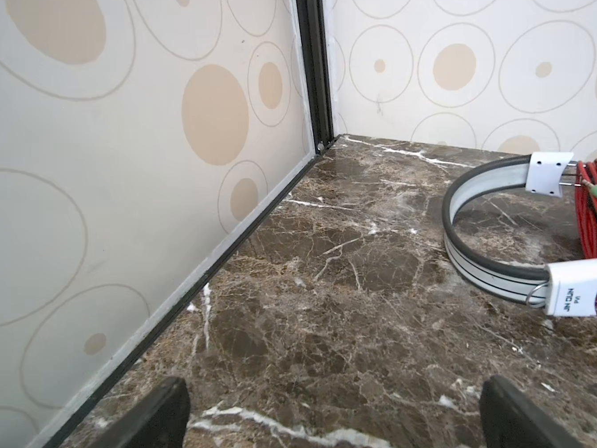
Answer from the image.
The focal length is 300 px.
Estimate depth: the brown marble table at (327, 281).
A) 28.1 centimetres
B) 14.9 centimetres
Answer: A)
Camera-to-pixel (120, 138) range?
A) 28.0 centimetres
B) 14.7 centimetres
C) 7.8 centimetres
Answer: A)
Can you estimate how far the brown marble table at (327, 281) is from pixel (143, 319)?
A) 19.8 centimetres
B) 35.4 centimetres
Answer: A)
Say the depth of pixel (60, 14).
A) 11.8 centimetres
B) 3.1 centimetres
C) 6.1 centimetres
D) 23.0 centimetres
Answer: D)
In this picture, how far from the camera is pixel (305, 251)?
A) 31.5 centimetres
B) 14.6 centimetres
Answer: A)
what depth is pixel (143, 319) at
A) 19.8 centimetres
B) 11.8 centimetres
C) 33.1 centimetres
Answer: C)
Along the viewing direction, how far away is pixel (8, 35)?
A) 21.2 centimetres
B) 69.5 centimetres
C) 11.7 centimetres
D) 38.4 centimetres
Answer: A)
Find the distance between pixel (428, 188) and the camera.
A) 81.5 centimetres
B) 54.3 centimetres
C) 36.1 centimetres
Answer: C)
